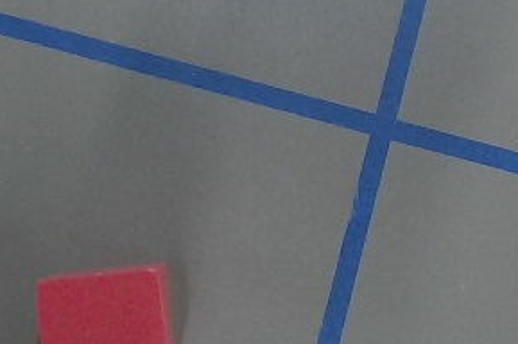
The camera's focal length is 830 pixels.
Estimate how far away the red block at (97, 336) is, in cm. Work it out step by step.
Real size ≈ 5.1 cm
Edge pixels: (42, 342), (171, 330)
Size in pixels = sqrt((171 - 42)^2 + (342 - 330)^2) = 130 px
Depth = focal length * real size / size in pixels = 830 * 5.1 / 130 = 32.6 cm
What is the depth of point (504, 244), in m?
0.386
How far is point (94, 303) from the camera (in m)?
0.327
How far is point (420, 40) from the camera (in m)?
0.396
